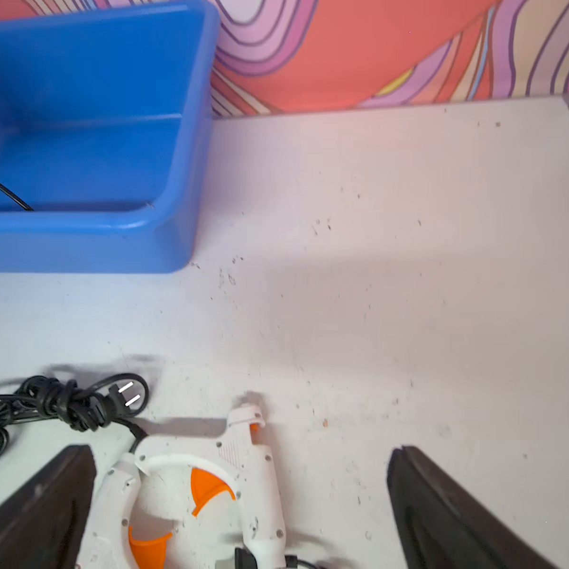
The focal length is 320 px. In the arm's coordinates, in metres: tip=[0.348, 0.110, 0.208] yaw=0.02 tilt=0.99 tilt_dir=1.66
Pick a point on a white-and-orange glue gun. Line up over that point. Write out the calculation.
White-and-orange glue gun: at (253, 472)
Going straight down, the gripper lands at: (272, 475)
Error right in the image ~ -0.015 m
Error up in the image ~ 0.002 m
Image right, in the arm's axes = (cos(yaw), sin(yaw)) = (cos(0.02), sin(0.02)) = (1.000, 0.020)
Image up, in the arm's axes = (-sin(yaw), cos(yaw)) = (-0.020, 1.000)
Move = error right * image right + error up * image up = -0.015 * (1.000, 0.020) + 0.002 * (-0.020, 1.000) = (-0.015, 0.002) m
Target = tip + move = (0.348, 0.110) + (-0.015, 0.002) = (0.333, 0.112) m
Length of the move = sqrt((-0.015)**2 + 0.002**2) = 0.015 m
Lined up to begin with (within 0.02 m)? 0.015 < 0.02, so yes
